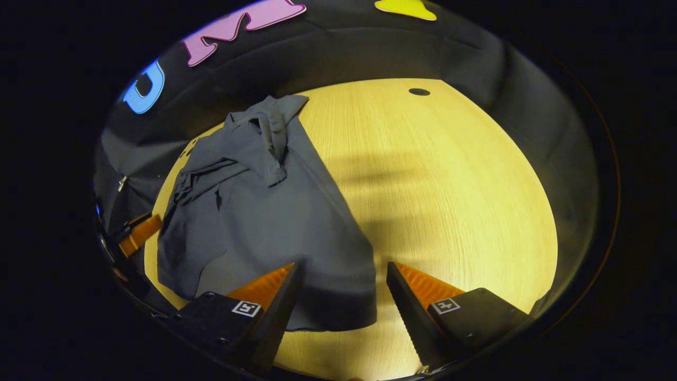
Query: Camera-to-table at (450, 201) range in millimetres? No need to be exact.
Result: 172 mm
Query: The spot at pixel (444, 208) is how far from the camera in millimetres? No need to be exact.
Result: 170 mm
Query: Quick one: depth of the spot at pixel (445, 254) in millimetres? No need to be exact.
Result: 143 mm
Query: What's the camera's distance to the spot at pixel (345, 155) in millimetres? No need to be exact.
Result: 252 mm
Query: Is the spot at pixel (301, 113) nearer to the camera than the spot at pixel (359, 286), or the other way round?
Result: the spot at pixel (359, 286)
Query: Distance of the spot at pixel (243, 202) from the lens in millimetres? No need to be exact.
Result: 237 mm
